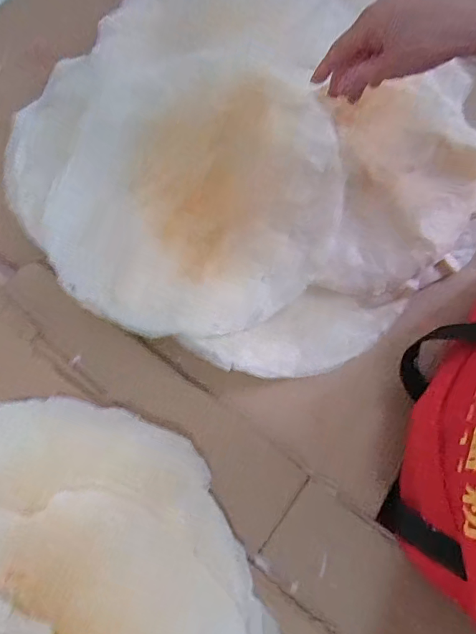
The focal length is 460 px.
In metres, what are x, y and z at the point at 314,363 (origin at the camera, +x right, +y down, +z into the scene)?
(0.088, 0.053, 0.530)

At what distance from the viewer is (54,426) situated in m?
0.448

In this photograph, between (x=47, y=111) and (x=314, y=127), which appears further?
(x=47, y=111)

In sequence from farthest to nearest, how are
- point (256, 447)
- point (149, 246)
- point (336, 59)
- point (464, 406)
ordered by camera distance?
point (149, 246)
point (256, 447)
point (336, 59)
point (464, 406)

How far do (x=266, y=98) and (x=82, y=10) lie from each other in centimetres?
36.9

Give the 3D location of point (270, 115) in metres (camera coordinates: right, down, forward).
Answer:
(0.039, -0.242, 0.553)

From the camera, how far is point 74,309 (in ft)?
1.739

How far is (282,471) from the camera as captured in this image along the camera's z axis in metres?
0.470

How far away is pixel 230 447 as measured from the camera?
476 mm

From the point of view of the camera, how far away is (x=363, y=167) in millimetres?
551

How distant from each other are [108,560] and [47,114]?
1.782ft

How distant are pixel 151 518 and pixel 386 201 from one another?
16.96 inches

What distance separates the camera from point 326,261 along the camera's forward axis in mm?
529

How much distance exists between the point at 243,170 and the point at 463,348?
30.8 cm

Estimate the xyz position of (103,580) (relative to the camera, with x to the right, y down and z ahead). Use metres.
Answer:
(-0.120, 0.236, 0.411)

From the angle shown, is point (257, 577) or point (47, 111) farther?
point (47, 111)

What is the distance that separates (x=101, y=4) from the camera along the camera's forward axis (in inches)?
28.07

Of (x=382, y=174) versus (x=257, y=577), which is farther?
(x=382, y=174)

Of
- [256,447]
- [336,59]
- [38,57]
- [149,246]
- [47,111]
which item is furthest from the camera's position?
[38,57]

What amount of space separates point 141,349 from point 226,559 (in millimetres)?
231

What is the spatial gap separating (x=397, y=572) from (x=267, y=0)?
712 millimetres

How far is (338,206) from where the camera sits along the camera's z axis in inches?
21.22

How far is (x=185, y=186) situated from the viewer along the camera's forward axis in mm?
549
